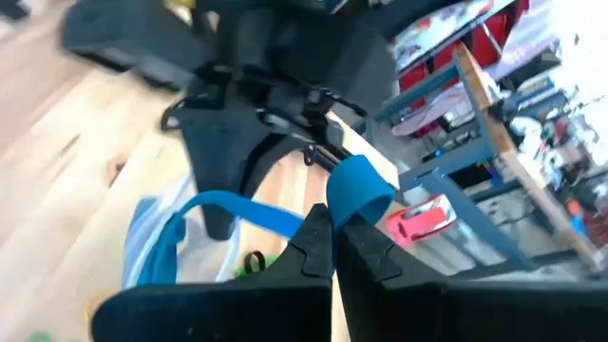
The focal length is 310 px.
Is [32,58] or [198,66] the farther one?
[32,58]

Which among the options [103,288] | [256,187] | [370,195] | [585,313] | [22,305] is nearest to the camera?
[585,313]

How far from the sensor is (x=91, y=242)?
29.2 centimetres

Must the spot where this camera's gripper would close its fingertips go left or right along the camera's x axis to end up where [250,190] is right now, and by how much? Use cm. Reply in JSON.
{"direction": "left", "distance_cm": 4.2}

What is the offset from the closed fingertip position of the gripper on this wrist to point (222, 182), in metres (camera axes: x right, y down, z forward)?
(-0.055, -0.011, 0.061)

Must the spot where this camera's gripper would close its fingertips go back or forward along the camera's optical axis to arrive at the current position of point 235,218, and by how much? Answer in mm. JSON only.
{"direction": "forward", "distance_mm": 66}

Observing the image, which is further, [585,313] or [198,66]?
[198,66]

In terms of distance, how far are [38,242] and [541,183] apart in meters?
1.487

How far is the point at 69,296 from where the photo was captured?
264mm

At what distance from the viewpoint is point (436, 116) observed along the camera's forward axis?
2882 millimetres

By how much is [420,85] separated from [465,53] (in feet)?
0.844

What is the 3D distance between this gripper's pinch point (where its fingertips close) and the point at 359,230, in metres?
0.027

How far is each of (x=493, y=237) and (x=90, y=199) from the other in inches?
70.00

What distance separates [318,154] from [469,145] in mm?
905

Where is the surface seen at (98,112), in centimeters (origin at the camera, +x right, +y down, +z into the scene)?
(-23.4, -6.5, 35.1)

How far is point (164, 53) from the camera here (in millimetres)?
125

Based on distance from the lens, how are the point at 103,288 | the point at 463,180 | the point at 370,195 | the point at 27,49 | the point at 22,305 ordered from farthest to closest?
1. the point at 463,180
2. the point at 27,49
3. the point at 103,288
4. the point at 22,305
5. the point at 370,195

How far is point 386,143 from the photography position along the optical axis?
9.041ft

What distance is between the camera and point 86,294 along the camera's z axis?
27.3 centimetres

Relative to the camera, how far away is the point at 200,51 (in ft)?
0.461

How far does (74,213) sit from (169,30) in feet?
0.850

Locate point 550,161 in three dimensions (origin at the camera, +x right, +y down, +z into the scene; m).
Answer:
(1.076, -0.037, 1.331)

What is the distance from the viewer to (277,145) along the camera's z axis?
0.187 meters

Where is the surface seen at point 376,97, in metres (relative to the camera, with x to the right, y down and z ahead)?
(0.038, -0.037, 0.160)

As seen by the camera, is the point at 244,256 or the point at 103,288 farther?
the point at 244,256

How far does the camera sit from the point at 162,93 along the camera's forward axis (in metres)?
0.423

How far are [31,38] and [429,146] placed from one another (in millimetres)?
3417
